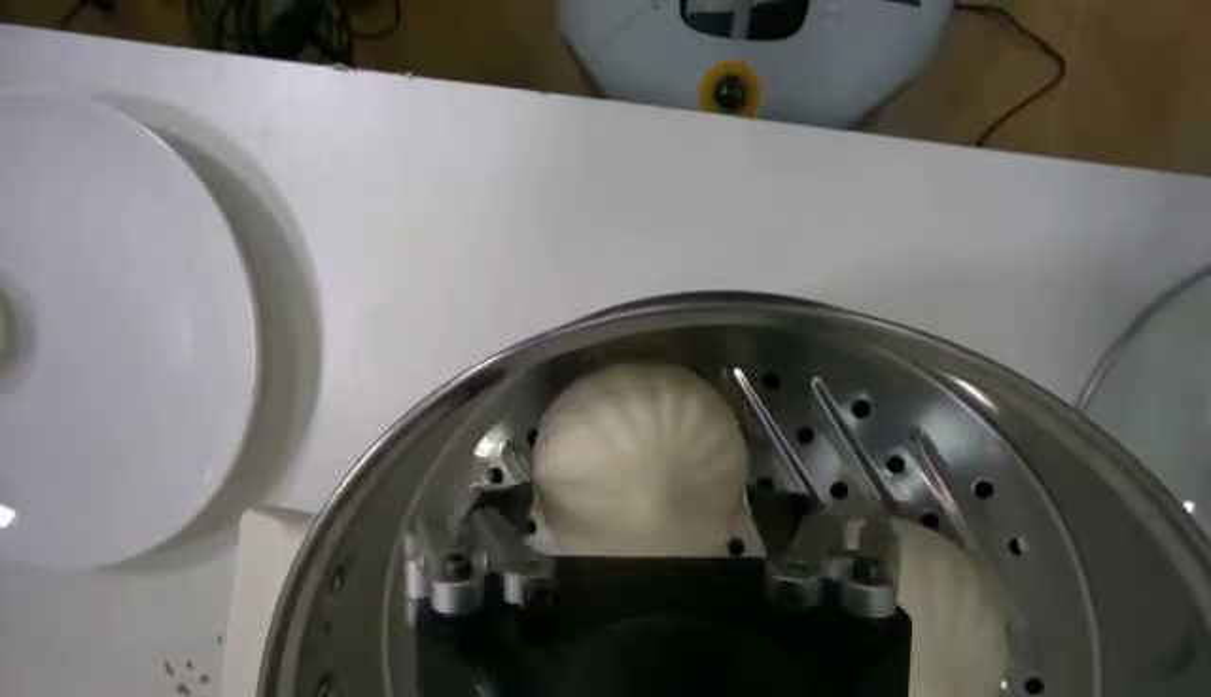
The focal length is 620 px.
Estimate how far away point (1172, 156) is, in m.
1.02
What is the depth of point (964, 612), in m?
0.20
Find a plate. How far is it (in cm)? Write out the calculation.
Position in the image: (127, 315)
Endpoints: (128, 118), (128, 557)
Size in the image = 557 - 118 = 439 px
Real size ≈ 29.1 cm
Distance = focal length · real size / size in the image = 620 · 29.1 / 439 = 41.1 cm
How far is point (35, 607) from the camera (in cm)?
46.3
